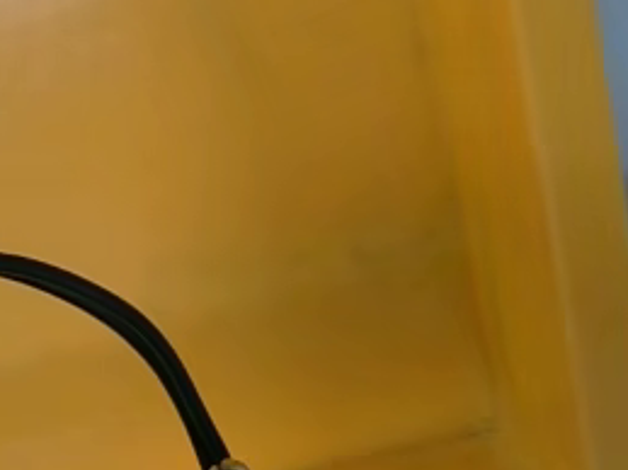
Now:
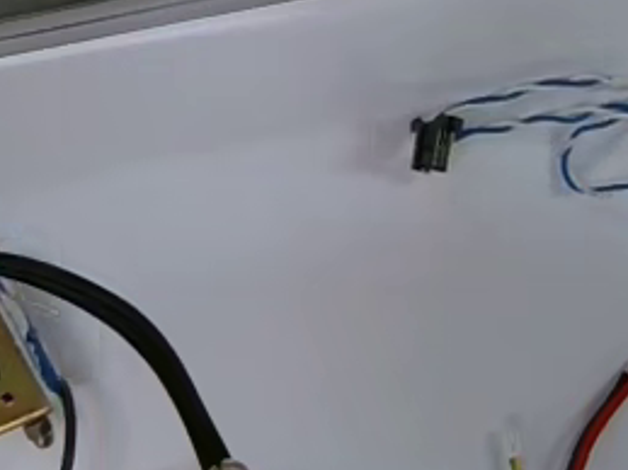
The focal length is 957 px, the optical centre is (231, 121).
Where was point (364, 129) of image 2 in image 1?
out of view
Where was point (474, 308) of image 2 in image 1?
out of view
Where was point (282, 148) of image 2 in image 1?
out of view
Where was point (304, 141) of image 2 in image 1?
out of view
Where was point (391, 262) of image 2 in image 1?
out of view
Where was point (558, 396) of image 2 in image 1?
out of view
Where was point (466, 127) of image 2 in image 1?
out of view
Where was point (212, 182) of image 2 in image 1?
out of view
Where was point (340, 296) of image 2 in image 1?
out of view
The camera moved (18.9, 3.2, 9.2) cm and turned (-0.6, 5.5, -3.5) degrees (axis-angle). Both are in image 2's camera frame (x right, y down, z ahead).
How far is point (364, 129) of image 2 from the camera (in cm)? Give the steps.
Match in image 1: out of view, so can't triangulate
Estimated depth ≈ 18.5 cm
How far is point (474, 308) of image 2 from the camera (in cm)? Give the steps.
Match in image 1: out of view, so can't triangulate
Estimated depth ≈ 19.9 cm
